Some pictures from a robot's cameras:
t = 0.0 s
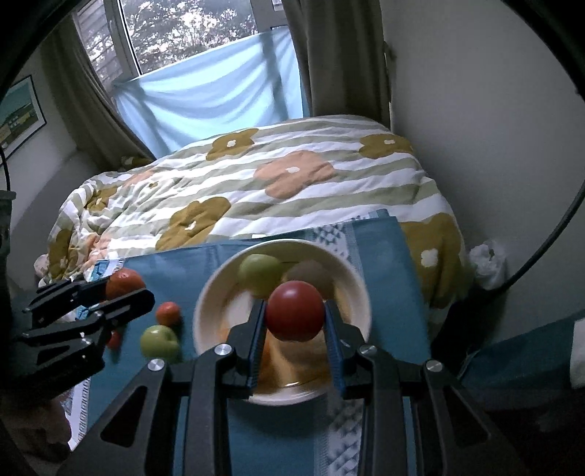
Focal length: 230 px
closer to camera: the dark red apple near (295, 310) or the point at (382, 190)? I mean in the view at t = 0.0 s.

The dark red apple near (295, 310)

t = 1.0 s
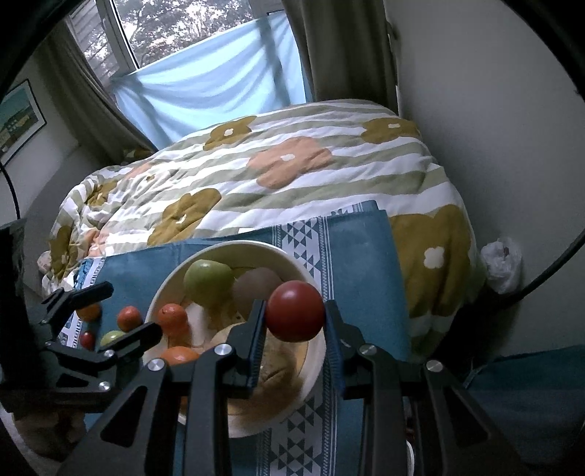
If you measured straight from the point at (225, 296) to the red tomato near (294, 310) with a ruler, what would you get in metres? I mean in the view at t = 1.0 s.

0.130 m

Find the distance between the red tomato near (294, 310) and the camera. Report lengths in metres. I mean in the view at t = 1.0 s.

0.103 m

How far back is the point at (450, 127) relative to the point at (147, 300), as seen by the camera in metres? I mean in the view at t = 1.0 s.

0.330 m

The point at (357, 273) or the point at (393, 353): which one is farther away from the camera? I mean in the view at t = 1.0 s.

The point at (357, 273)

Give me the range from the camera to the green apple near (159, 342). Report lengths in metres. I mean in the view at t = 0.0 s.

0.216 m

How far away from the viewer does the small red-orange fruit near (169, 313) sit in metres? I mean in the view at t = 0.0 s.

0.258 m

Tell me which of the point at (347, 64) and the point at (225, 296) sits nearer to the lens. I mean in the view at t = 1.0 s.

The point at (225, 296)

